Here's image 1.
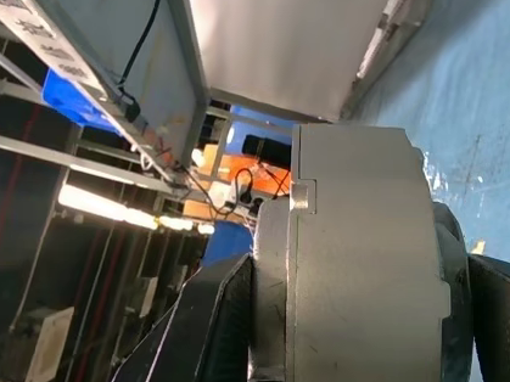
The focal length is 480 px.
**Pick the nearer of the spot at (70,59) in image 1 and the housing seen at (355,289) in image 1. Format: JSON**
{"value": "housing seen at (355,289) in image 1"}

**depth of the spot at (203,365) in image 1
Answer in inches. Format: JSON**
{"value_in": 2.6}

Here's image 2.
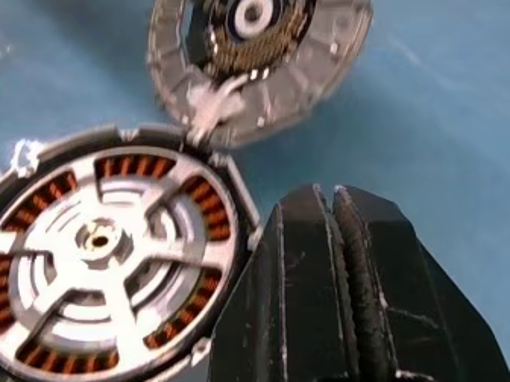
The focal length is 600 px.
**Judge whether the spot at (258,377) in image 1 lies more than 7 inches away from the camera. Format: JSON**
{"value": false}

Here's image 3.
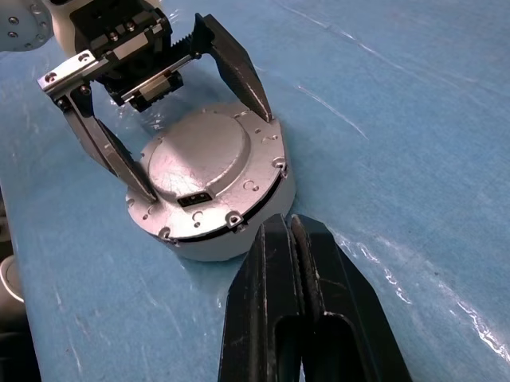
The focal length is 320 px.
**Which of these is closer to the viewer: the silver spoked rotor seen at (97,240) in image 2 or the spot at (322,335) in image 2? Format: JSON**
{"value": "spot at (322,335) in image 2"}

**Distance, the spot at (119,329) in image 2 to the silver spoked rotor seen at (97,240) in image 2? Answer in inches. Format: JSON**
{"value_in": 1.1}

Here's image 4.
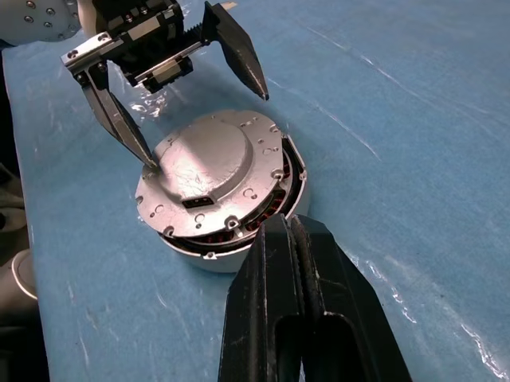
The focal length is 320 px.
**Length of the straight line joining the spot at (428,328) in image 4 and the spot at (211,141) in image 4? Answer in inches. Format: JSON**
{"value_in": 5.6}

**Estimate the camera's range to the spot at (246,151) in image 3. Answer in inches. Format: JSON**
{"value_in": 6.3}

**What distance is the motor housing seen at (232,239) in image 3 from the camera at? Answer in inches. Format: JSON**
{"value_in": 6.1}

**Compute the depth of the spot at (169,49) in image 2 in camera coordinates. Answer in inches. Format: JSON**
{"value_in": 8.1}

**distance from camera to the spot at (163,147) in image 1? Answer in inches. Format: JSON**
{"value_in": 41.7}

